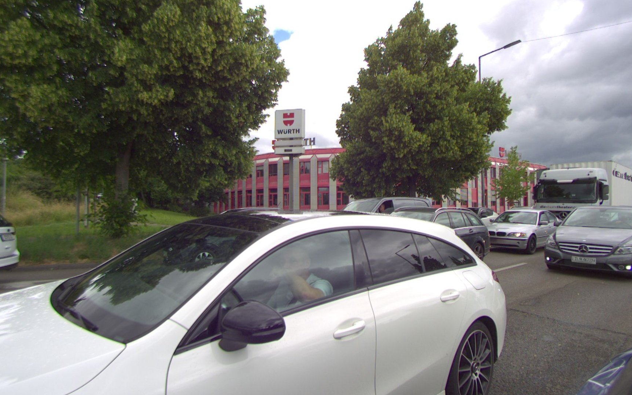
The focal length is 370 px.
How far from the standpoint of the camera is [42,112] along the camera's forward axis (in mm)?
8685

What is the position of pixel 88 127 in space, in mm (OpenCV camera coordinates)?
(-6359, -1871, 10044)

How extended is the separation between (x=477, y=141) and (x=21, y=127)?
60.1 ft

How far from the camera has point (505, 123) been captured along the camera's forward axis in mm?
19355

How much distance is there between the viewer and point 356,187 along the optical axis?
20.3 meters

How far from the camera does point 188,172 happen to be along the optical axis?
12.3 metres

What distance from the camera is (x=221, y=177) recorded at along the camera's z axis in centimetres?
1173

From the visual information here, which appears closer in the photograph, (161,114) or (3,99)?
(161,114)

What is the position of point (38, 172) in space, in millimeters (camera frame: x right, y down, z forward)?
(-8772, -773, 11318)

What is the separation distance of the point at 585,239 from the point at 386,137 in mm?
9577

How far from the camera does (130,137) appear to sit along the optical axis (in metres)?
10.9

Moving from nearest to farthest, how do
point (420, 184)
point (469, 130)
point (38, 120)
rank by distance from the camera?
point (38, 120), point (469, 130), point (420, 184)

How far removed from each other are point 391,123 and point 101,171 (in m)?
11.7

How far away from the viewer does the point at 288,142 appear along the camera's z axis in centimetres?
2699

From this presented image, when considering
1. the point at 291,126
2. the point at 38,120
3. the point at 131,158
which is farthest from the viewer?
the point at 291,126

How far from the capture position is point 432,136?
1739 centimetres

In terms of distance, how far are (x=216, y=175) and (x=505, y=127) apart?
51.3 ft

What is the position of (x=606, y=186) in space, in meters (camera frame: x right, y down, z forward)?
(12.44, -0.45, 15.98)

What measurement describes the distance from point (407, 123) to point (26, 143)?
1395 centimetres

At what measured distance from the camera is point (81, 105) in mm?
10207

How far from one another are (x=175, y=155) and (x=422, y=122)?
1233 cm

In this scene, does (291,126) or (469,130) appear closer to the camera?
(469,130)
